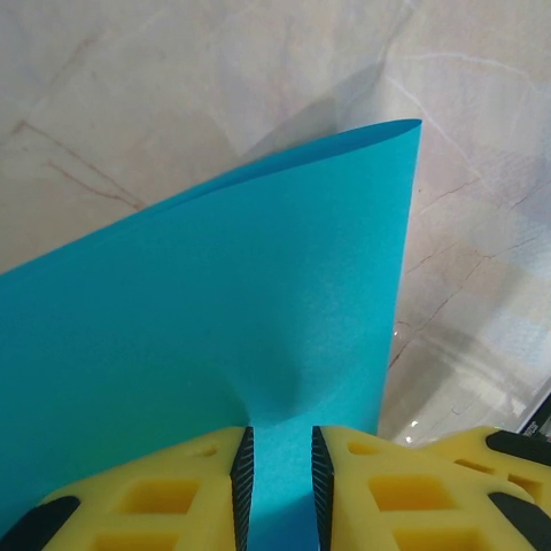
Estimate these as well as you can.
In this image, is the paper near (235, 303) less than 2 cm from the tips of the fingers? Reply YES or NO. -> NO.
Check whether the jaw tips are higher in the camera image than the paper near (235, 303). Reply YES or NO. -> NO.
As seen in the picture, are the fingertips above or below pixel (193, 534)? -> Above.
